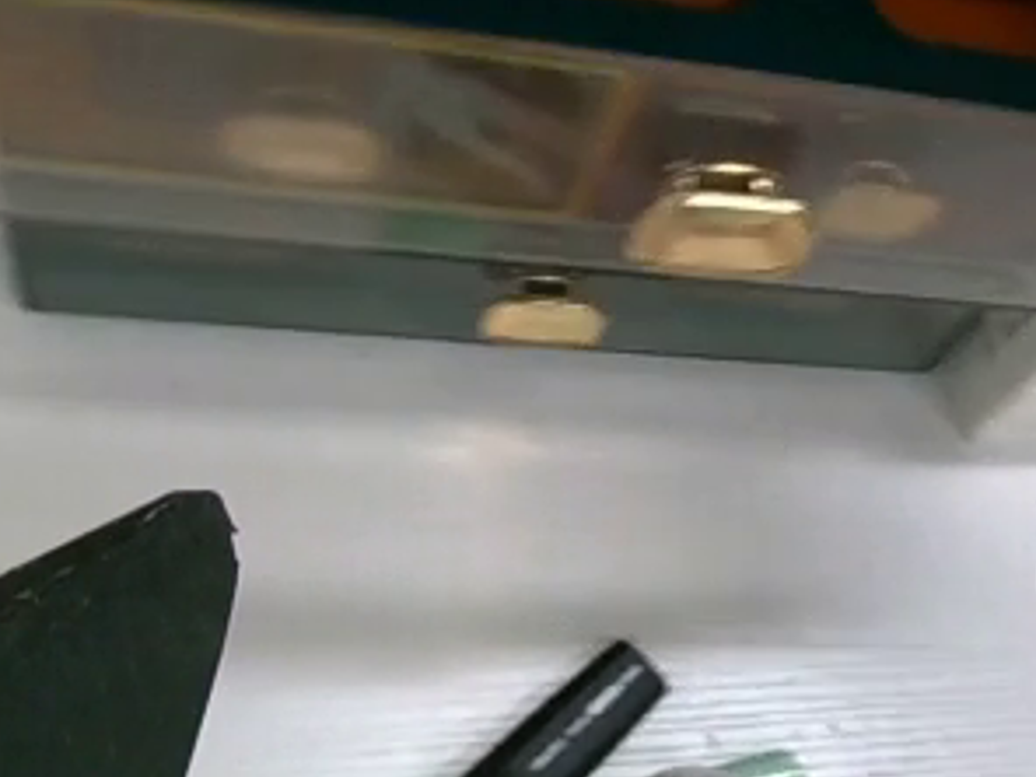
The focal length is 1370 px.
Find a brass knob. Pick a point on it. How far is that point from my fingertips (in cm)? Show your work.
Where the fingertips would meet: at (628, 519), depth ~ 14.9 cm
Brass knob: at (722, 218), depth ~ 28.3 cm
Ahead = object depth - fingertip depth = 28.3 - 14.9 = 13.4 cm
Right of the fingertips ~ 1.4 cm
Down from the fingertips ~ -4.7 cm
Distance = sqrt(ahead**2 + right**2 + down**2) = sqrt(13.4**2 + 1.4**2 + (-4.7)**2) = 14.3 cm
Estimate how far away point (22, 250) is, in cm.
40.4
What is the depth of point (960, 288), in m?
0.341
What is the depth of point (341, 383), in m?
0.460
